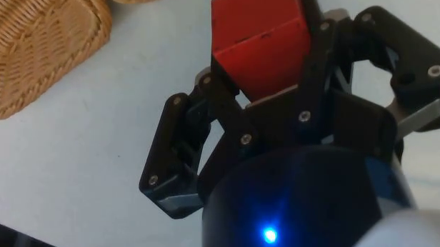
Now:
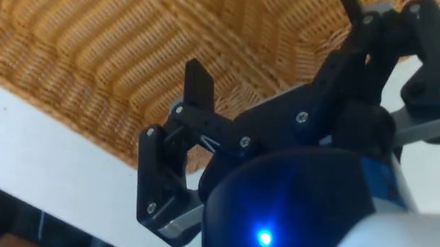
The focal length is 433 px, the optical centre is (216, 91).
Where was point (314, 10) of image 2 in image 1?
out of view
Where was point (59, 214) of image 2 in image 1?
out of view
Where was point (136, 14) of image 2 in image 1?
out of view
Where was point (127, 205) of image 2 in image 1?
out of view
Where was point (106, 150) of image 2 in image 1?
out of view
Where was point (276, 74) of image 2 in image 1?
out of view
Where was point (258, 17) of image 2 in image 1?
out of view
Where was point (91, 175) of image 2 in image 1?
out of view
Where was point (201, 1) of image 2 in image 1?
out of view
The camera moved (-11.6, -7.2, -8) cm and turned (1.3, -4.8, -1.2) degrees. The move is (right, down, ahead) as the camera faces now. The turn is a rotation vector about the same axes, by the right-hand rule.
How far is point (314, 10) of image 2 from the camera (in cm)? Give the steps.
Match in image 1: out of view, so can't triangulate
Depth: about 39.6 cm
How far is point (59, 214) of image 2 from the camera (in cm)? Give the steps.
Match in image 1: out of view, so can't triangulate
Depth: about 68.9 cm
